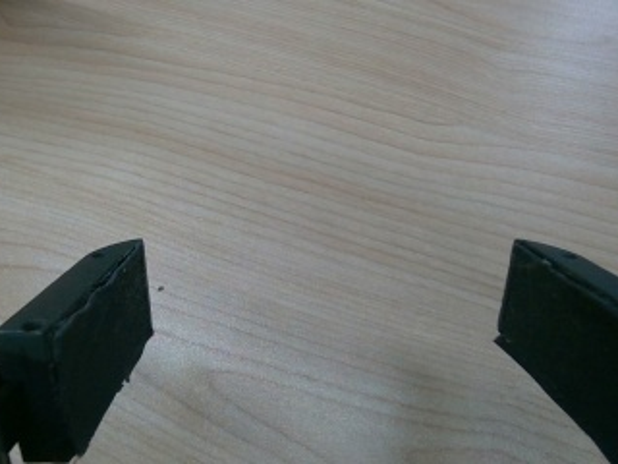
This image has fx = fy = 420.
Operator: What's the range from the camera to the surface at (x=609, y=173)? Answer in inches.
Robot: approx. 6.7 in
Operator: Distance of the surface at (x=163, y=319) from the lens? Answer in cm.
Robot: approx. 12.6 cm
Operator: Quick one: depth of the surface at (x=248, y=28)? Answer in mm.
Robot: approx. 209 mm
